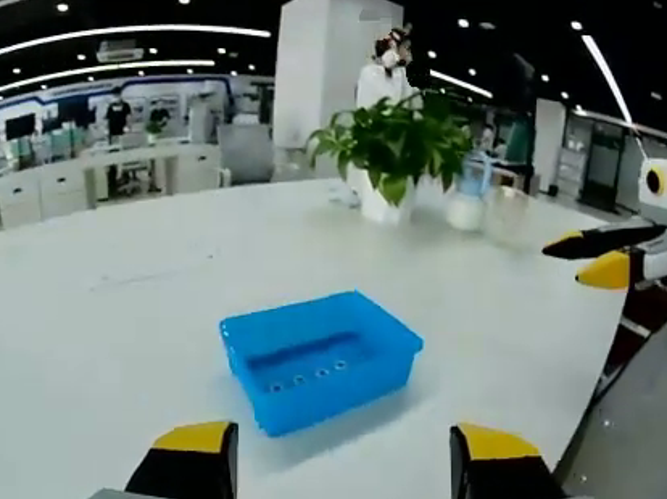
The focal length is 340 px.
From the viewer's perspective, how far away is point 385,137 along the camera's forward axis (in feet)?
2.33

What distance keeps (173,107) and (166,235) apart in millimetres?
4646

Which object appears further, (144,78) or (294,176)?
(144,78)

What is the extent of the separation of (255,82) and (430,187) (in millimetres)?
4352

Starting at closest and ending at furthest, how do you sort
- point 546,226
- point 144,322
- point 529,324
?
point 144,322 < point 529,324 < point 546,226

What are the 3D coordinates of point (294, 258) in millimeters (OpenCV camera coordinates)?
(-72, 16, 615)

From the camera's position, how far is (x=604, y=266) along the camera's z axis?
214 mm

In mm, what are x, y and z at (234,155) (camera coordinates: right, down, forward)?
(-769, -732, 2485)

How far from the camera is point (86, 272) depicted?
49.8cm

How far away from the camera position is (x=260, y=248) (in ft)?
2.13

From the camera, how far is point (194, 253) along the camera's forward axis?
1.978 feet

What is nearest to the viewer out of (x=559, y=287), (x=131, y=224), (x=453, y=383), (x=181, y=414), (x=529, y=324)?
(x=181, y=414)

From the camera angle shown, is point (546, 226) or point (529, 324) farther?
point (546, 226)

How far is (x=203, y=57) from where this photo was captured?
4348mm

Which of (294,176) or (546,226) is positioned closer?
(546,226)

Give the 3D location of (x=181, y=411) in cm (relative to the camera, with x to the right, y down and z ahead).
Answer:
(-14.4, 14.9, 26.9)

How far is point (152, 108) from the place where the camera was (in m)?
4.17

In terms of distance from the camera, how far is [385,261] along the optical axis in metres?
0.62

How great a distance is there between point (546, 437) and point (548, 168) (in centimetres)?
596.2

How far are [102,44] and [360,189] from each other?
5226mm

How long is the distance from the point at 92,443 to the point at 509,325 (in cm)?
52.5

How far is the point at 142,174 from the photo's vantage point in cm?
385.3

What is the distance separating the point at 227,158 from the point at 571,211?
231.0 cm
